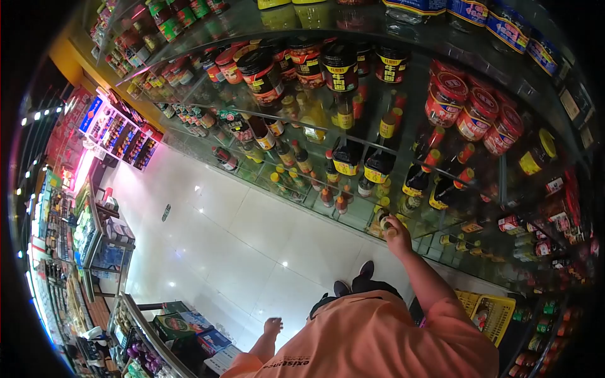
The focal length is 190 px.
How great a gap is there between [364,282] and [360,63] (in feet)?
4.783

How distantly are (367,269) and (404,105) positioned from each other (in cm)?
132.5

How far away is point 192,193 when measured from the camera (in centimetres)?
214.4

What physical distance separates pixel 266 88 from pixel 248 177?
52.88 inches

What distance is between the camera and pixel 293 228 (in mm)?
1640

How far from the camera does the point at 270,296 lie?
5.236ft

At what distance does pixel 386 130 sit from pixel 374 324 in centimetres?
40.8

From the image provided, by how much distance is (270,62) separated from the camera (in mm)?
297

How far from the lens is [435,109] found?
0.846 ft

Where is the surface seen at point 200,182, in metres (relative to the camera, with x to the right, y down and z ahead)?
(-1.351, -0.127, 2.127)

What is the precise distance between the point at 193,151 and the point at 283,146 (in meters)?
1.547

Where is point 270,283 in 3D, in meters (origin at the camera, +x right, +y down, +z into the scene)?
(-0.359, 0.841, 1.633)

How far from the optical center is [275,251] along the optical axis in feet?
5.380

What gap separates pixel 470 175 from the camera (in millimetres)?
332

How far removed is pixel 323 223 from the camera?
5.096 ft

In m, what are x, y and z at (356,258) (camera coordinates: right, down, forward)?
(0.388, 0.546, 1.494)

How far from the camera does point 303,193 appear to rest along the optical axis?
56.54 inches
